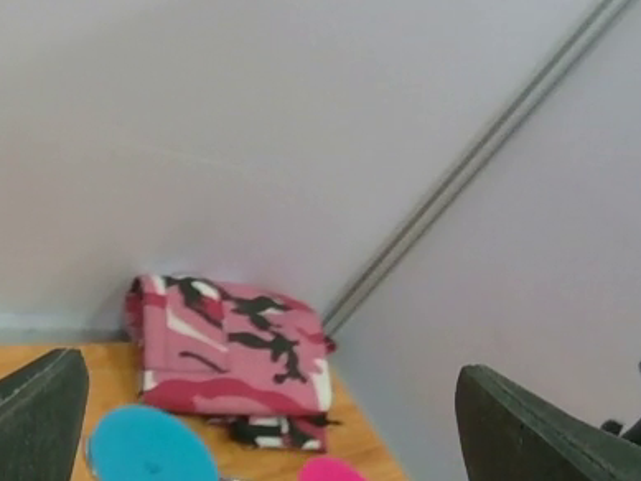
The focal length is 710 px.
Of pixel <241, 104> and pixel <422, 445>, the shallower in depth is pixel <241, 104>.
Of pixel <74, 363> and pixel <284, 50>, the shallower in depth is pixel <74, 363>.
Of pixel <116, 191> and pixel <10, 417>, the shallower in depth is pixel <10, 417>.
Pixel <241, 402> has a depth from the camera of 767 mm.
